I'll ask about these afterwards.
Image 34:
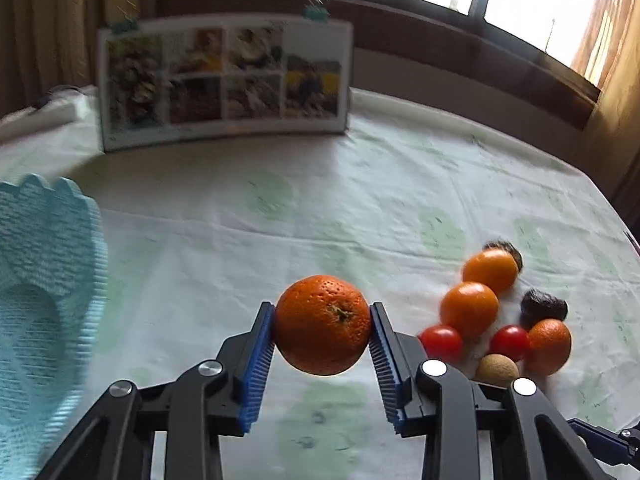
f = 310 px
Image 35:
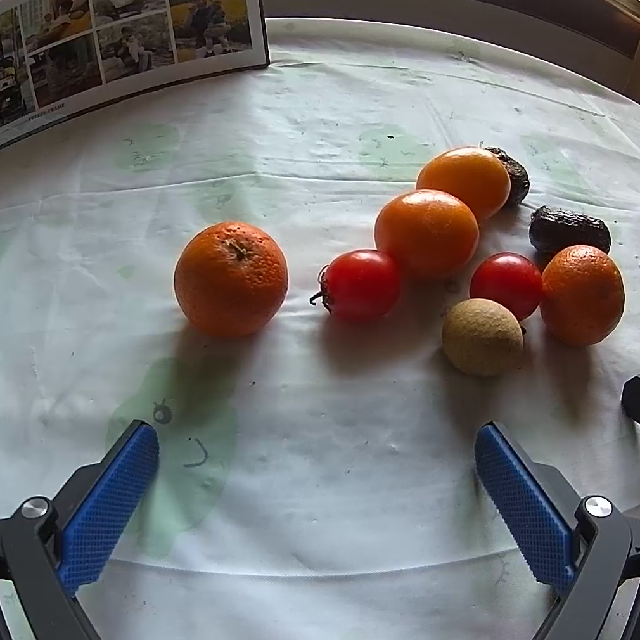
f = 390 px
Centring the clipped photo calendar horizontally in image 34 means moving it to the right.
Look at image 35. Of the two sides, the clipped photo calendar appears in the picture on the left.
